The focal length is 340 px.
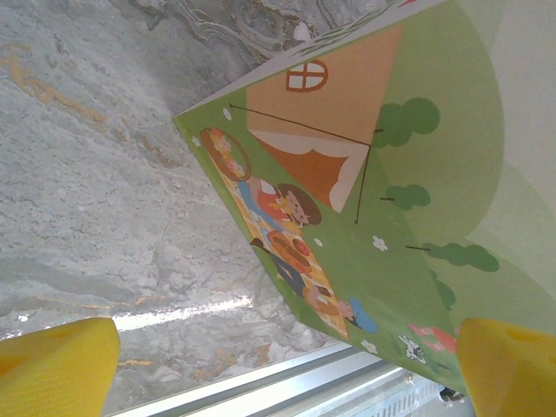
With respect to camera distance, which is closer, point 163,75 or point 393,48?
point 393,48

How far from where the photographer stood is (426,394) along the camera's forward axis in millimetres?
479

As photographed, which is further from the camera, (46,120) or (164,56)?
(164,56)

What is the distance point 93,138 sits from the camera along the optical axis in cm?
20.4

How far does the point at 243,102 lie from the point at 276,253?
0.124 m

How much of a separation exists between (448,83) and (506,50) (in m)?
0.016

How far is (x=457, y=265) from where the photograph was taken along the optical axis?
13.3cm

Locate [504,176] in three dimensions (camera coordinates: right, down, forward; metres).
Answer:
(0.066, -0.009, 0.100)

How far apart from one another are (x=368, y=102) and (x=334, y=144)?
2.7 cm

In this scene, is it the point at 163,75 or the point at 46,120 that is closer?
the point at 46,120

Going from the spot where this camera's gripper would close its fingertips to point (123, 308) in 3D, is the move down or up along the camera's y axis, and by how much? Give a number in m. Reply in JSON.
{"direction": "down", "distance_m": 0.030}

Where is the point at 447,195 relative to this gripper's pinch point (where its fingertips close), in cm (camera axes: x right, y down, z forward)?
(5.6, -4.0, 2.5)

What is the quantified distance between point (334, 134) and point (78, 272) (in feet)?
0.568

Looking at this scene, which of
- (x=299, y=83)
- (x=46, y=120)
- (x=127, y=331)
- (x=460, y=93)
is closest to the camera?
(x=460, y=93)

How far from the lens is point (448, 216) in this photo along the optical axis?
0.122 meters

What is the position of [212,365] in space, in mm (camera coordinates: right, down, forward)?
(-55, 122, 266)

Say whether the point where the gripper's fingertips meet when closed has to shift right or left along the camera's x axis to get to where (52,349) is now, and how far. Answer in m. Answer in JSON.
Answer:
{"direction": "left", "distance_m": 0.050}

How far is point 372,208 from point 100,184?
6.42 inches

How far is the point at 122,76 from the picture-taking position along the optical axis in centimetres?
21.2

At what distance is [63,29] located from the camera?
7.53 inches

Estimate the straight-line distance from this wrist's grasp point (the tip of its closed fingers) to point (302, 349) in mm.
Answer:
253

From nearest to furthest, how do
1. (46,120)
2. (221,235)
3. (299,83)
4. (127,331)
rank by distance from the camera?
(299,83) → (46,120) → (127,331) → (221,235)

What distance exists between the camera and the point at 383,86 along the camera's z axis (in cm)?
11.1

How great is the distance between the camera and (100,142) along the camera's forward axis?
20.7cm

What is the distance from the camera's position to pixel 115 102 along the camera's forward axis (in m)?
0.210

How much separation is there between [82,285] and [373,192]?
180mm

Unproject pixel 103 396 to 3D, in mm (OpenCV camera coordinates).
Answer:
(-47, 49, 88)
